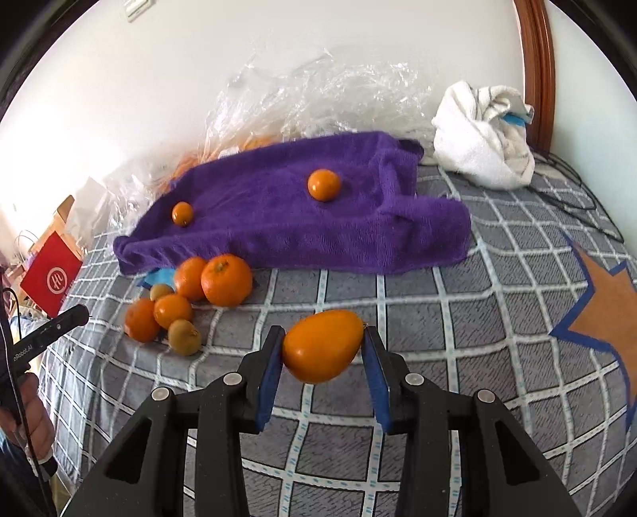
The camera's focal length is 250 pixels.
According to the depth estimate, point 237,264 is 17.8 centimeters from the camera.
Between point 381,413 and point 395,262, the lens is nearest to point 381,413.
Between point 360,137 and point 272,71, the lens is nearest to point 360,137.
